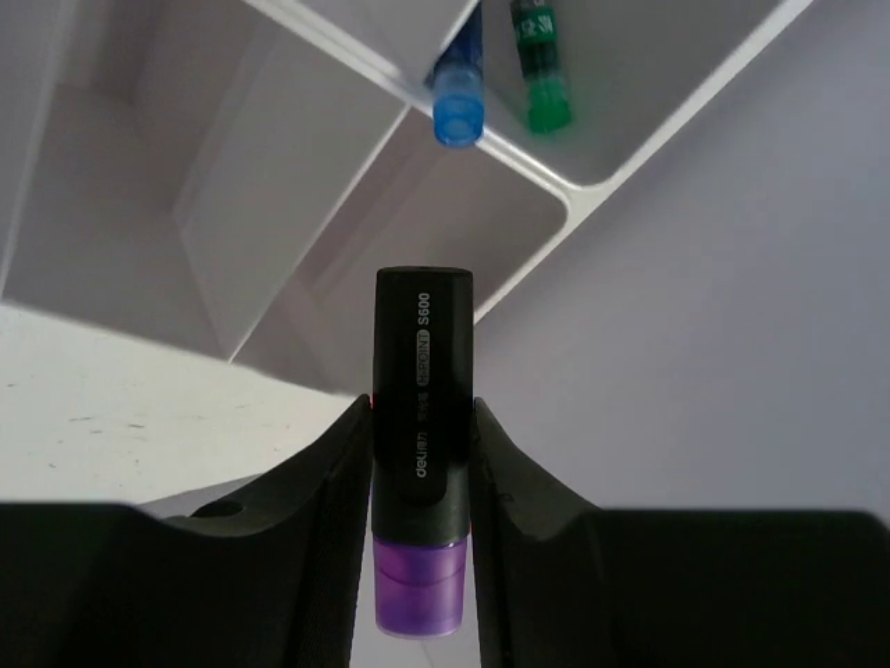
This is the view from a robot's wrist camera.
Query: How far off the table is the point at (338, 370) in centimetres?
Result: 11.5 centimeters
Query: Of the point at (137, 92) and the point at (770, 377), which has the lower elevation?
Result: the point at (137, 92)
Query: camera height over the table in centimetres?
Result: 18.8 centimeters
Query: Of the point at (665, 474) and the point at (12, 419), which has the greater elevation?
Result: the point at (665, 474)
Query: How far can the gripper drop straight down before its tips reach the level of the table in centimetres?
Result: 14.7 centimeters
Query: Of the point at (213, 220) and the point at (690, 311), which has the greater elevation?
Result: the point at (690, 311)
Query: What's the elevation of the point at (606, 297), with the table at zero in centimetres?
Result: 4.6 centimeters
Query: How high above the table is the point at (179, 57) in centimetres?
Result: 2.1 centimeters
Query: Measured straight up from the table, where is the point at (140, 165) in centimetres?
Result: 2.9 centimeters
